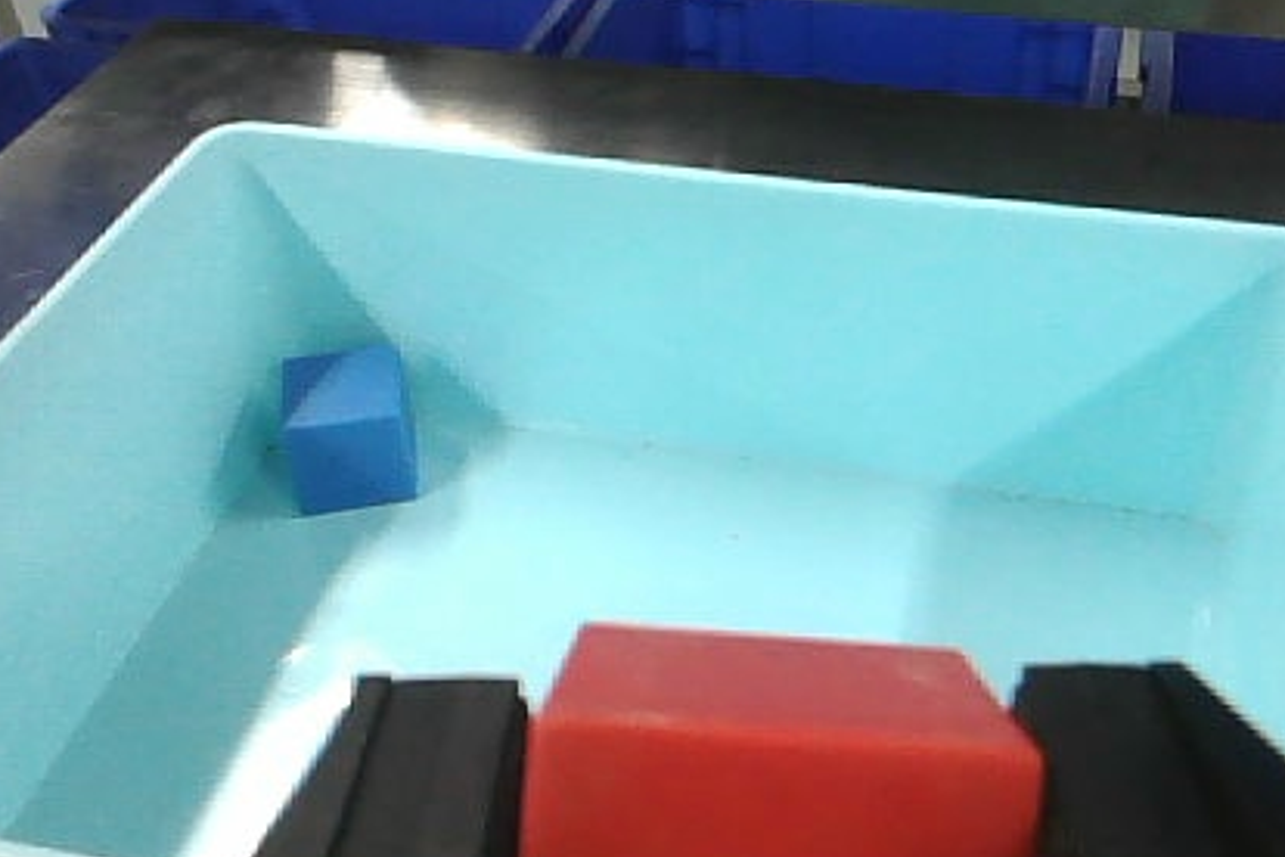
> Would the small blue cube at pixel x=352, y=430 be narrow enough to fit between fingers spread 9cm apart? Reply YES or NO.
YES
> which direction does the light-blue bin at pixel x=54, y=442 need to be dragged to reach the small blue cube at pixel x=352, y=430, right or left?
right
